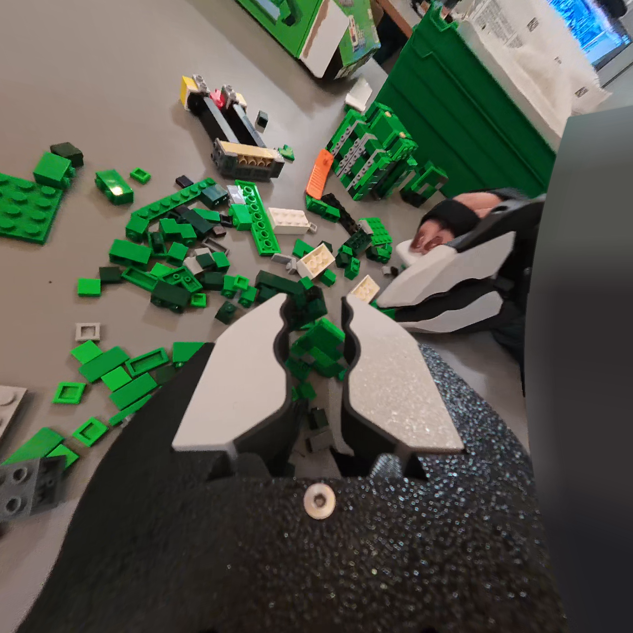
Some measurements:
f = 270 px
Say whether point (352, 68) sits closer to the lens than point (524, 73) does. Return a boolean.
false

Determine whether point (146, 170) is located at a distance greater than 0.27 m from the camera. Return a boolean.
false

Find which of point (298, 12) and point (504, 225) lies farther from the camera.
point (298, 12)

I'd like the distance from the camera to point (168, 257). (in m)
0.146 m

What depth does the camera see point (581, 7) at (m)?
3.346 m

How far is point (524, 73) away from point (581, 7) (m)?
5.632 m

